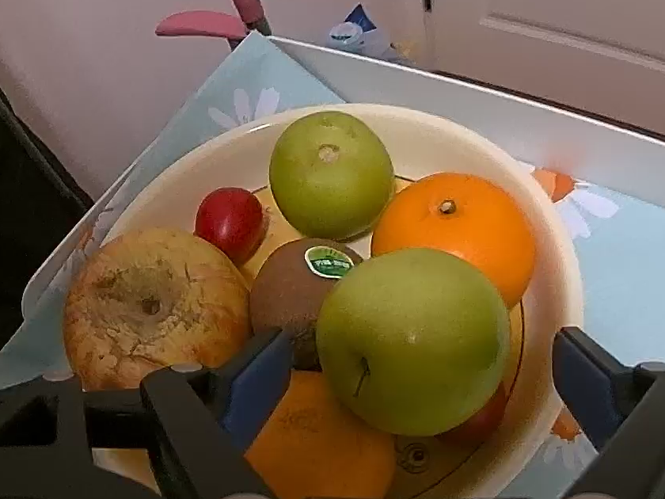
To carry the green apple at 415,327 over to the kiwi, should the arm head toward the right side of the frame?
no
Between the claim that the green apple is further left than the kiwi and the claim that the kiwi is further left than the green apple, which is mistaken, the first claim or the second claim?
the first claim
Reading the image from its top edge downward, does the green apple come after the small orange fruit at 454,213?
yes
